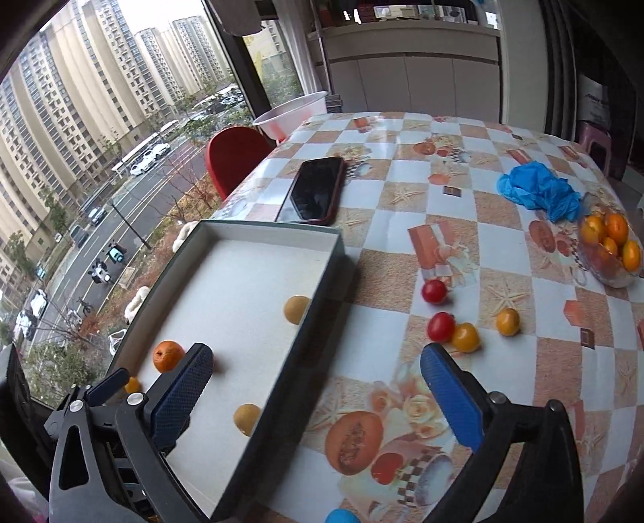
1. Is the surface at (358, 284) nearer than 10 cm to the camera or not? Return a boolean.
False
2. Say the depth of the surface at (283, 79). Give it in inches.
51.1 in
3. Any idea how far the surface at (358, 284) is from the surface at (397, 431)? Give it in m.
0.138 m
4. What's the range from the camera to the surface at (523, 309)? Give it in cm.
16.7 cm
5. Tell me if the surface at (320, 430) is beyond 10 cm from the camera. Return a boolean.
True
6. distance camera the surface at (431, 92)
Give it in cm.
105.0 cm
